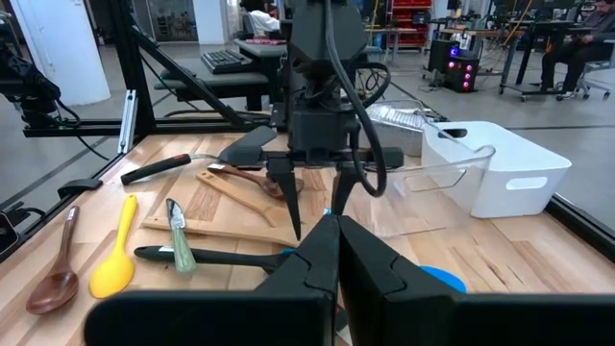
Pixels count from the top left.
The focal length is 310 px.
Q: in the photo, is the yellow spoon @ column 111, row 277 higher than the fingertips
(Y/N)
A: N
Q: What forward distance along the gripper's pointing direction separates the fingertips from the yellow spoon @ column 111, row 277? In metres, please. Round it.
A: 0.18m
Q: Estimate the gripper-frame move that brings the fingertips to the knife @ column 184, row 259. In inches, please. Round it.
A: left 6in; down 6in; forward 7in
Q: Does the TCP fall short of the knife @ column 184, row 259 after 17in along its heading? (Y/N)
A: N
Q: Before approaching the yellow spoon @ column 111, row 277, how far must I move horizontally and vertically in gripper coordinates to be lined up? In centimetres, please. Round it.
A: left 23cm; down 17cm
